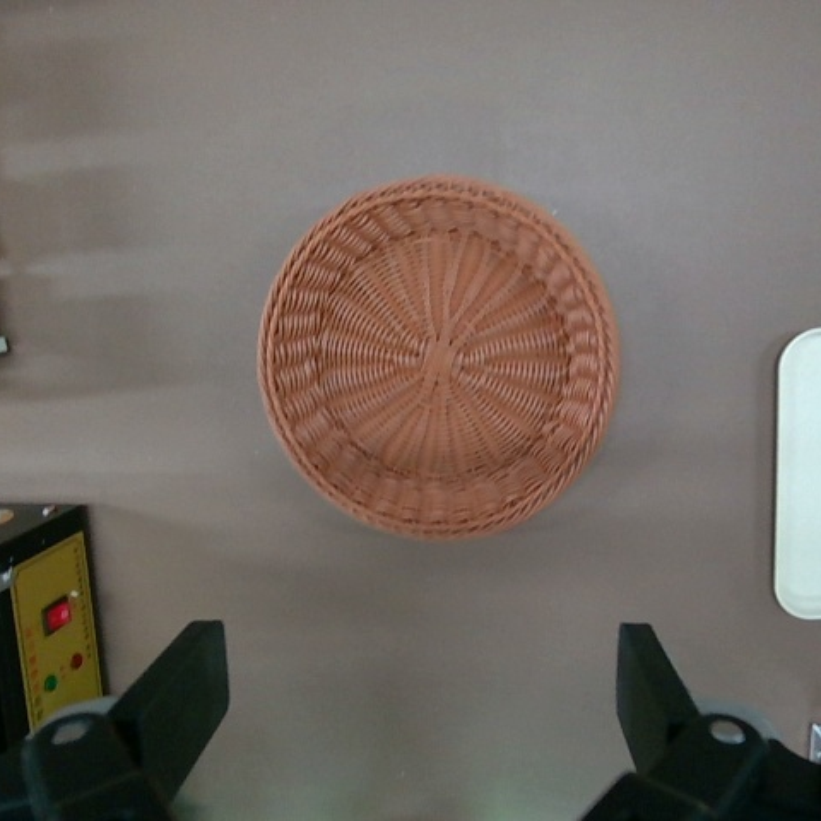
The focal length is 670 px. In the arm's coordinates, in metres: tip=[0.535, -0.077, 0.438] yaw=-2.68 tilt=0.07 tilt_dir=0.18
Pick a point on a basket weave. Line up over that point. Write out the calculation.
Basket weave: pixel (440, 329)
Where the gripper would land: (490, 407)
Error right in the picture: about -0.043 m
Error up in the picture: about 0.068 m
Picture right, in the arm's axes = (cos(yaw), sin(yaw)) = (cos(-2.68), sin(-2.68)) = (-0.895, -0.445)
Picture up, in the arm's axes = (-sin(yaw), cos(yaw)) = (0.445, -0.895)
Move = error right * picture right + error up * picture up = -0.043 * (-0.895, -0.445) + 0.068 * (0.445, -0.895) = (0.069, -0.042) m
Goal = tip + move = (0.535, -0.077) + (0.069, -0.042) = (0.604, -0.119) m
Length of the move = sqrt(0.069^2 + (-0.042)^2) = 0.081 m
Already lined up (within 0.02 m)? 0.081 >= 0.02, so no
